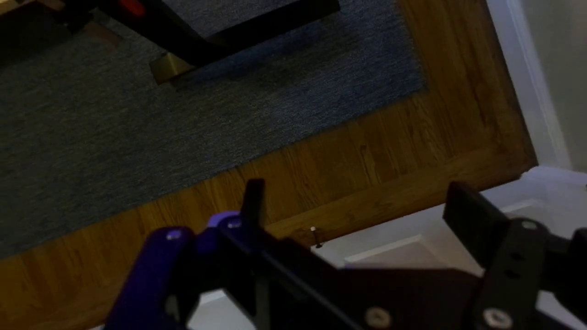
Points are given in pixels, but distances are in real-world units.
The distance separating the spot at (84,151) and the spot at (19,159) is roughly 0.8 ft.
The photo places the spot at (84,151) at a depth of 4.1 ft.
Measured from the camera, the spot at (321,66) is 4.0 ft away.
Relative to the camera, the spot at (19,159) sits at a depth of 4.1 ft.
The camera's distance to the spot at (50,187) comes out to 4.2 ft.
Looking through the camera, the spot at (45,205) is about 4.2 ft away.
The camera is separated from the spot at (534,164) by 4.1 ft.
